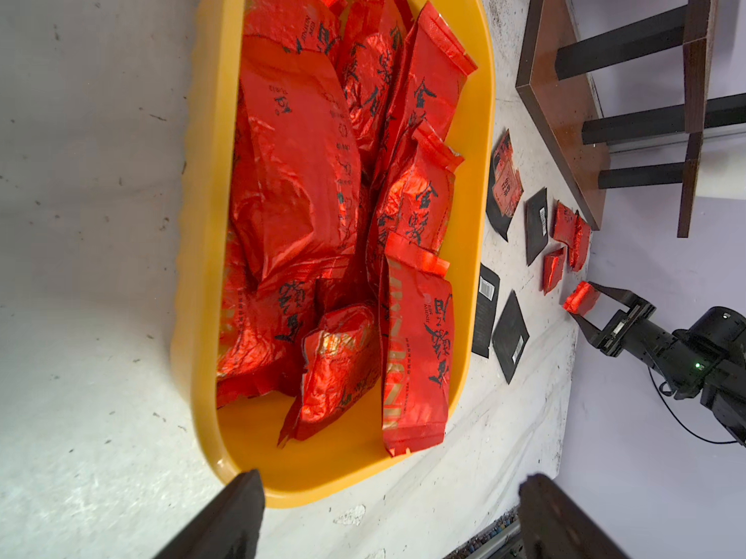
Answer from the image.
> how far in front of the tool tip is the reddish-brown sachet located at [416, 289], along the approach
Answer in millimeters.
Around 113 millimetres.
> Gripper-frame vertical error to the reddish-brown sachet located at [416, 289]? Answer in millimeters.
Up by 5 millimetres.
> Tell me whether the reddish-brown sachet located at [416, 289] sits left of the fingers. Write 1 for yes and 0 for no.
0
